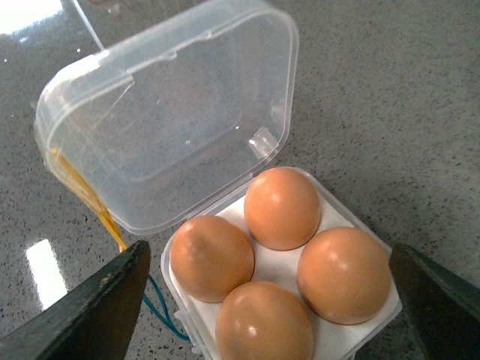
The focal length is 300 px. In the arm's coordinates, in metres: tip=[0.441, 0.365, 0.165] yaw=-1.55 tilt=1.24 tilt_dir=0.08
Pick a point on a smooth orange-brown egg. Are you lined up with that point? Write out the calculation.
Smooth orange-brown egg: at (212, 262)
Spot straight below the gripper: (272, 285)
Error right in the image ≈ -0.028 m
Error up in the image ≈ 0.015 m
Image right, in the arm's axes = (cos(yaw), sin(yaw)) = (cos(-1.55), sin(-1.55)) = (0.021, -1.000)
Image up, in the arm's axes = (-sin(yaw), cos(yaw)) = (1.000, 0.021)
Move = error right · image right + error up · image up = -0.028 · (0.021, -1.000) + 0.015 · (1.000, 0.021) = (0.014, 0.028) m
New position = tip + move = (0.441, 0.365) + (0.014, 0.028) = (0.455, 0.393) m
Distance to move = √(0.014² + 0.028²) = 0.031 m
Lined up (within 0.02 m)? 0.031 ≥ 0.02, so no
